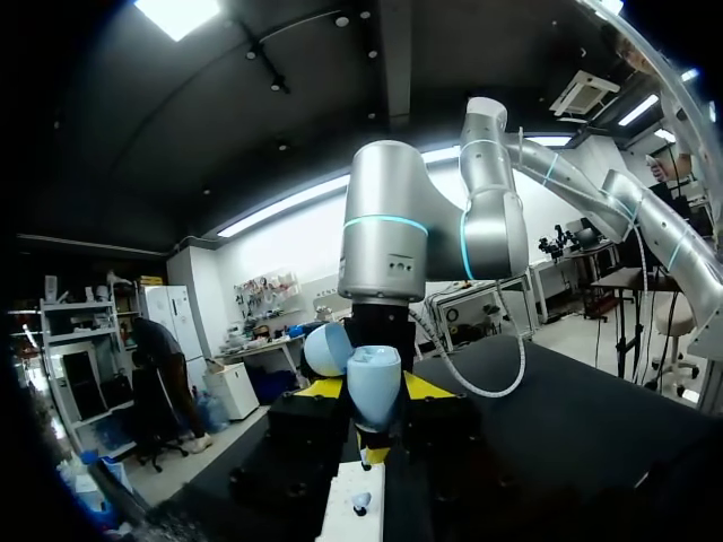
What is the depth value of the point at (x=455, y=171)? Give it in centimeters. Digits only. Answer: 309
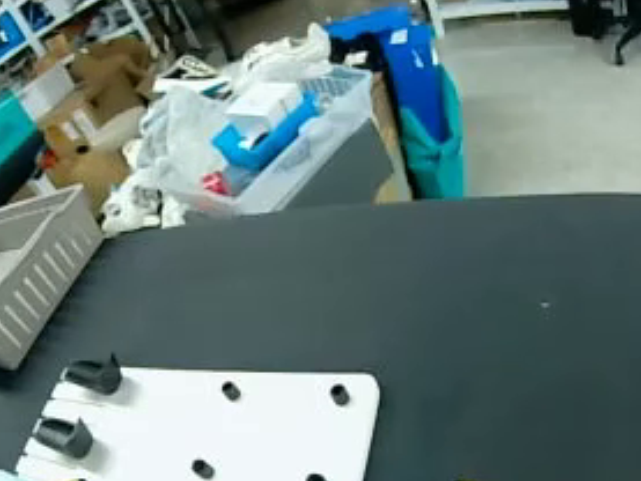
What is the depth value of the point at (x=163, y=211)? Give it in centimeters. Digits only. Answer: 97
